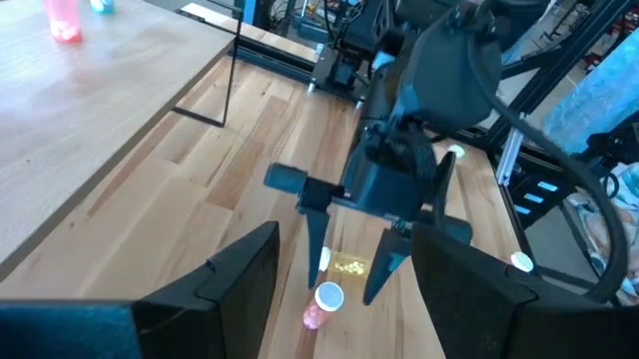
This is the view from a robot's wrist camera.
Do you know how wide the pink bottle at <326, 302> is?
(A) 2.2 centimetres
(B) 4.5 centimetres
A
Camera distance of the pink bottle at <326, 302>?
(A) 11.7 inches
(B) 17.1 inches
A
